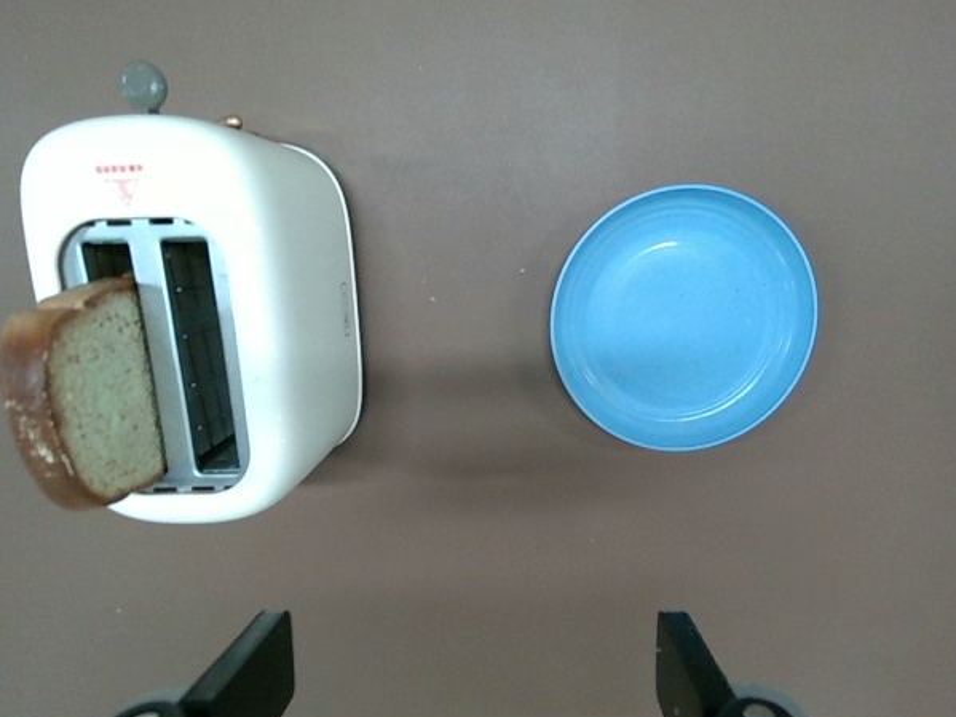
**Question:** How far in front of the tool tip does the slice at (80, 398) sit along the tool axis, ignoring sideways offset in cm? Tell me briefly.
**Answer:** 12.1 cm in the pointing direction.

**Question:** How far in front of the tool tip does the toaster at (229, 224) sit along the tool axis, ignoring sideways offset in cm? Tell me briefly.
**Answer:** 16.1 cm in the pointing direction.

**Question:** How far in front of the tool tip does the round shallow blue plastic plate at (682, 318) sit along the tool axis, ignoring sideways offset in cm? Tell me briefly.
**Answer:** 32.1 cm in the pointing direction.

